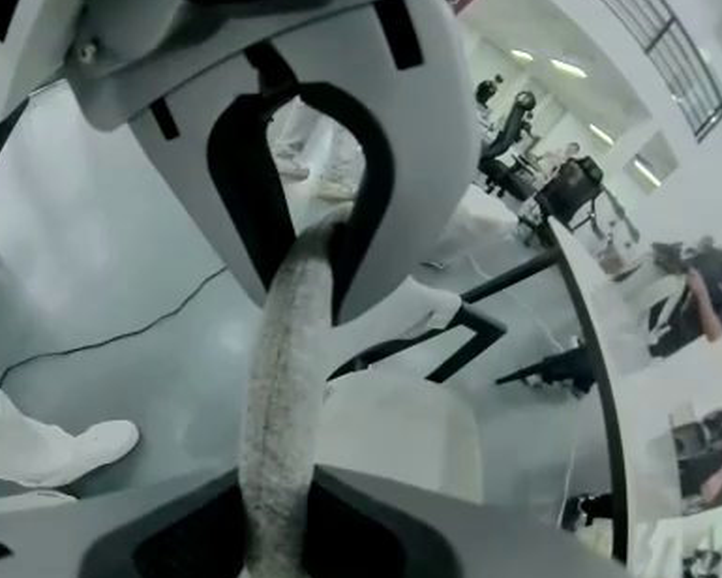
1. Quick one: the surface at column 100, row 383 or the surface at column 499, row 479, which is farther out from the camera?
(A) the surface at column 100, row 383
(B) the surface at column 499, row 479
B
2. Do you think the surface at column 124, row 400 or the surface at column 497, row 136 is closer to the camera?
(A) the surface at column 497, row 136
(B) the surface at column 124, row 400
B
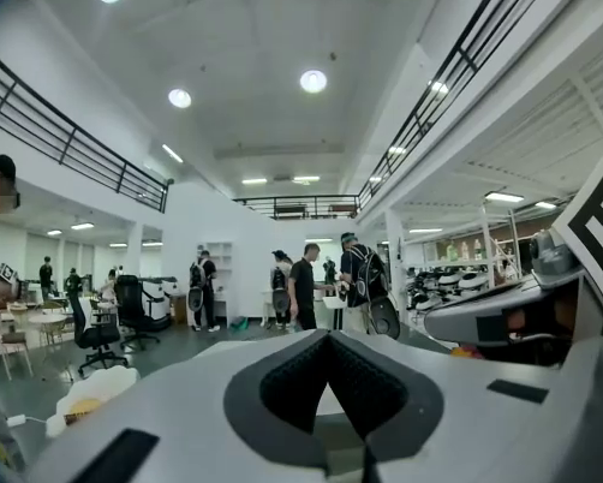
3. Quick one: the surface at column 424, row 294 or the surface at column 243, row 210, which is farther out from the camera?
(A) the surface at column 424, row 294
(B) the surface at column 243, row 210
B
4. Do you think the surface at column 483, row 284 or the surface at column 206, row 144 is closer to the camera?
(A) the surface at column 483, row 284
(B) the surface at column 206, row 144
A
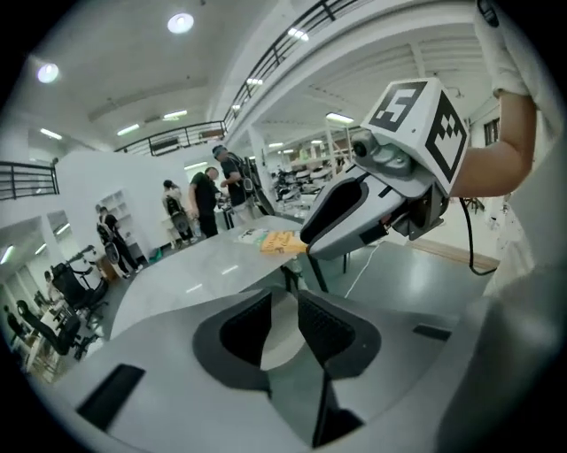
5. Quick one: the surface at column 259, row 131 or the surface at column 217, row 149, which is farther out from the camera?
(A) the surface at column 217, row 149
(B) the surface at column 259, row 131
B
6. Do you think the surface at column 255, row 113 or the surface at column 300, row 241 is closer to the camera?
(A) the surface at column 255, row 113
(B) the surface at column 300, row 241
B
